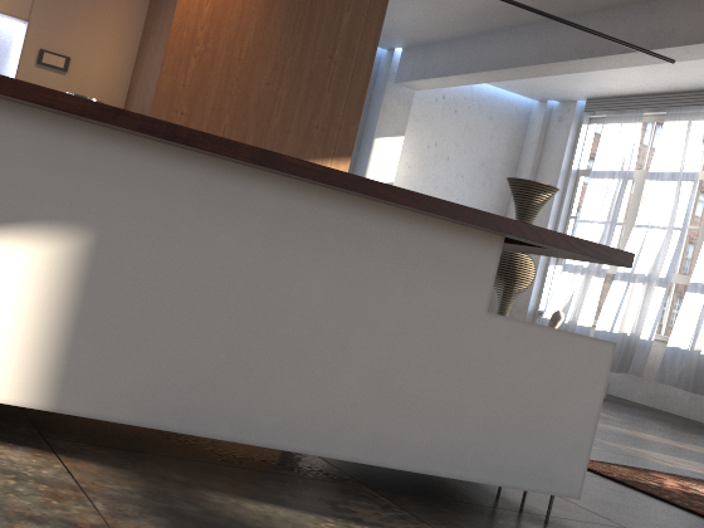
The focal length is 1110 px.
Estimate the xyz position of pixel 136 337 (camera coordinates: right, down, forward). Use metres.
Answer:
(-0.61, 0.21, 3.15)

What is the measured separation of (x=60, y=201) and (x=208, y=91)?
95.1 inches

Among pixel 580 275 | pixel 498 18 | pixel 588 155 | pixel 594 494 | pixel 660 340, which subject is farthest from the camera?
pixel 588 155

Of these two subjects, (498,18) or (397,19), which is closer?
(498,18)

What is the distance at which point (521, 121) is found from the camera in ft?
56.2

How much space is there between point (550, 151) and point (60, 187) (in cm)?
1427

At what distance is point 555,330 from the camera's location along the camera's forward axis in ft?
12.4

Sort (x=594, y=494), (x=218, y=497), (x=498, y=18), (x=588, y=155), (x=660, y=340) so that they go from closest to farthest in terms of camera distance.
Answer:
(x=218, y=497), (x=594, y=494), (x=498, y=18), (x=660, y=340), (x=588, y=155)

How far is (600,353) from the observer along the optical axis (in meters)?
3.85

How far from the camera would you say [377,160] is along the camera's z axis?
15.7 meters

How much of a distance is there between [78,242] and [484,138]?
1421cm

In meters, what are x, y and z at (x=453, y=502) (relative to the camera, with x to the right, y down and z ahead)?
(0.34, 0.81, 3.84)

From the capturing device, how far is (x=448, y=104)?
54.3ft

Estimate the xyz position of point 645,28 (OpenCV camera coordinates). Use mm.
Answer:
(2846, -2294, 10920)

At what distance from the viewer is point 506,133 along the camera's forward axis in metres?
17.0

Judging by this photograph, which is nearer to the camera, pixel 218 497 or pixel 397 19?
pixel 218 497

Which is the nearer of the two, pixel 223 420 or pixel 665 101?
pixel 223 420

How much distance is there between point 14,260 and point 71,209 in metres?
0.21

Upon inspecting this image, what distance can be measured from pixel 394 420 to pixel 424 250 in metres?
0.54

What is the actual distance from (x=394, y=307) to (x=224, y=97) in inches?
88.2

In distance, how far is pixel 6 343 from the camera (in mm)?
2995

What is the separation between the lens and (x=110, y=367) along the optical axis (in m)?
3.12

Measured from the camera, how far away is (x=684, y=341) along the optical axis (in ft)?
43.3
